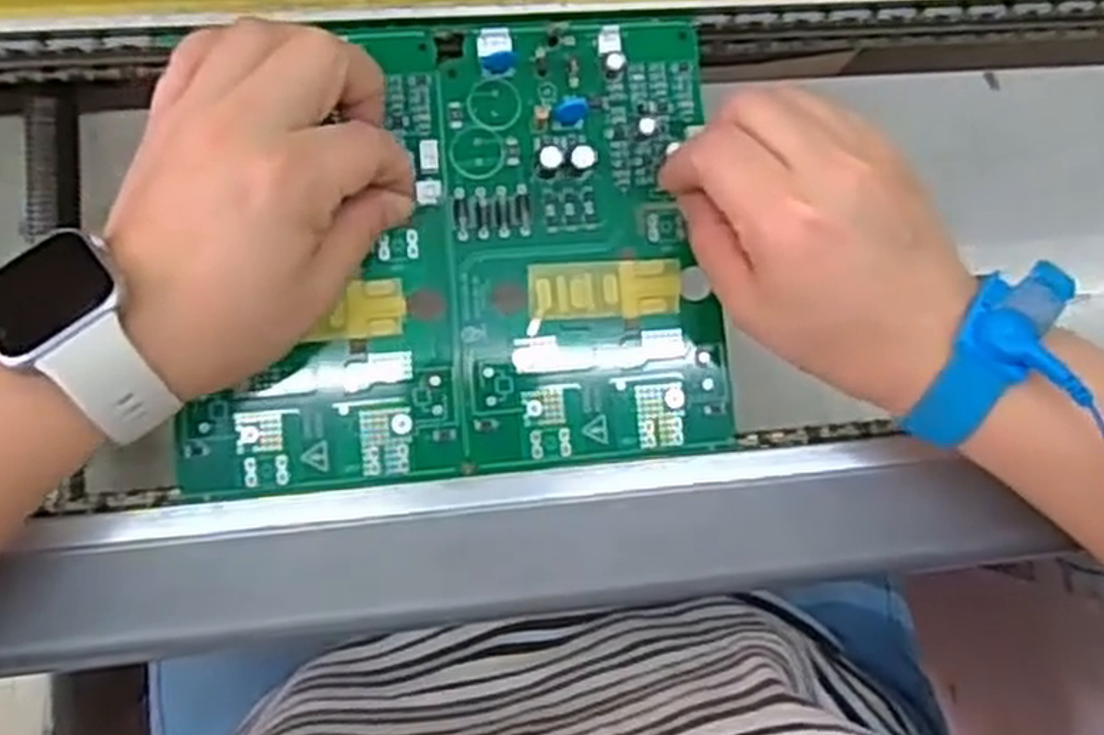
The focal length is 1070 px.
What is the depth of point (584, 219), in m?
0.382
